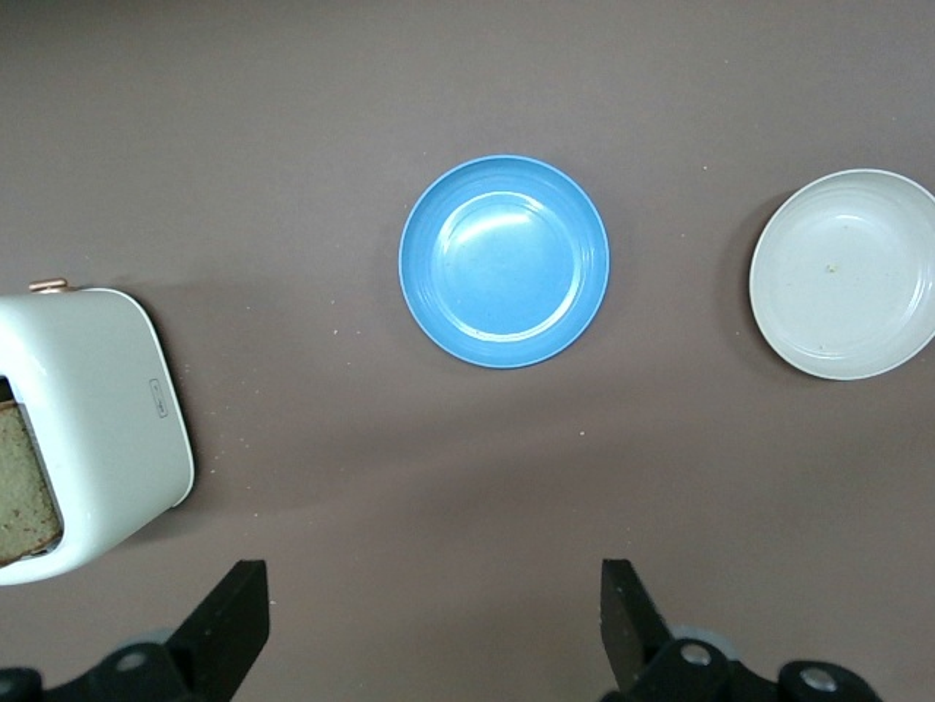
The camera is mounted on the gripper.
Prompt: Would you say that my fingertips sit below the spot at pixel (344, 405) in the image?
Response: Yes.

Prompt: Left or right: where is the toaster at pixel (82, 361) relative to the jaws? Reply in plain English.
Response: Compared with the jaws, the toaster at pixel (82, 361) is off to the left.

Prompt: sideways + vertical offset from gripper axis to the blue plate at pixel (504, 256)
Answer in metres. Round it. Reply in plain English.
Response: In the tool frame, pointing the fingers straight at the blue plate at pixel (504, 256) calls for a shift of 0.04 metres right and 0.13 metres up.

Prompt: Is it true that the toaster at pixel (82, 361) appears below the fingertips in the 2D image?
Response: No.

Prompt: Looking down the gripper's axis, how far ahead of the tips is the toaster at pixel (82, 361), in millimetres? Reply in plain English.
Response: Only counting the approach direction, the toaster at pixel (82, 361) is forward of the fingertip plane by 290 millimetres.

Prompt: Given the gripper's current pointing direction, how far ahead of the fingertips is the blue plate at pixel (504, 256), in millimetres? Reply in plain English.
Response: The forward distance from the fingertips along the tool axis to the blue plate at pixel (504, 256) is 400 millimetres.

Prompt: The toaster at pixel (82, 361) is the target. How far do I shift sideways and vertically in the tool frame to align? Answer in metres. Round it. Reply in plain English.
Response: In the end effector's frame, pointing the fingers straight at the toaster at pixel (82, 361) calls for a shift of 0.30 metres left and 0.03 metres up.

